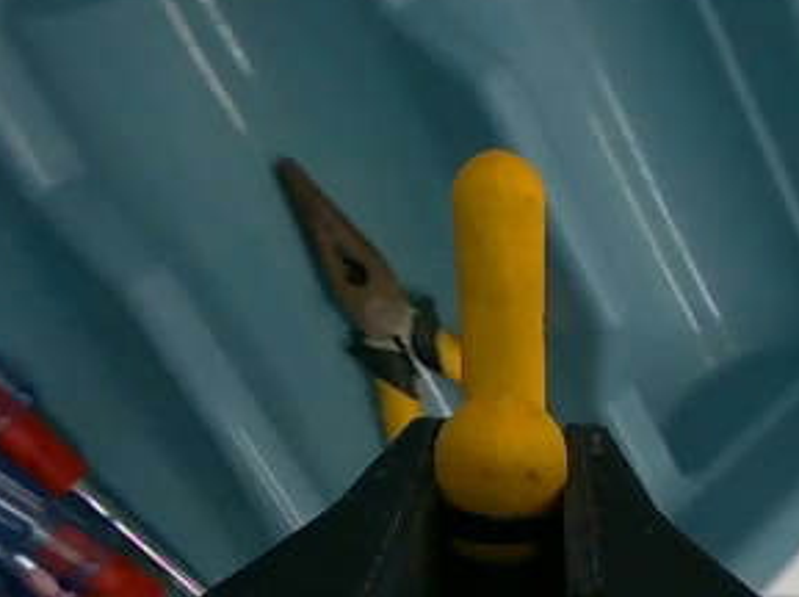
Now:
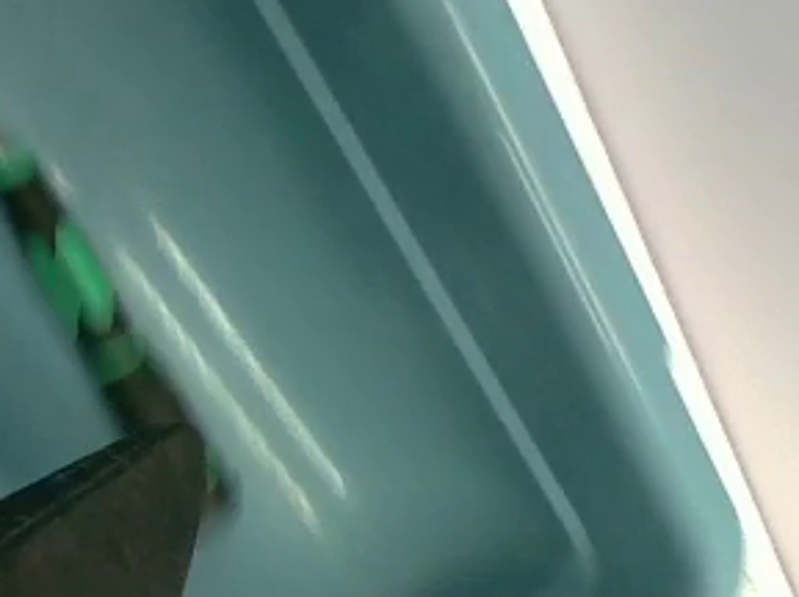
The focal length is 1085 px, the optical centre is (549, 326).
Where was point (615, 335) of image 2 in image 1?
out of view
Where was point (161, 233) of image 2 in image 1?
[601, 83]
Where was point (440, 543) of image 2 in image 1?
[748, 318]
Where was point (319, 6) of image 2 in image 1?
out of view
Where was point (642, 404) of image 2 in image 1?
out of view
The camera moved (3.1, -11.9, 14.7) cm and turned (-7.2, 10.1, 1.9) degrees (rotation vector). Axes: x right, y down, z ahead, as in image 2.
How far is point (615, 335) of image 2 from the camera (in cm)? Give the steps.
Same point in image 1: out of view, so can't triangulate
Depth by eye: about 24.4 cm
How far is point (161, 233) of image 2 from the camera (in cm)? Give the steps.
Same point in image 1: (601, 83)
Lens distortion: small
Corrected for the turn = (601, 83) rotated by (7.2, -10.1, -1.9) degrees = (396, -66)
Disparity in y = -66 - 233 = -299 px
Pixels from centre = -66 - 326 = -392 px
Depth = (focal length * move down - pixels from centre * move ahead) / disparity = (1085 * (-11.9) - (-392) * 14.7) / (-299) = (-12911.5 - (-5762.4)) / (-299) = -7149.1 / (-299) = 23.9 cm
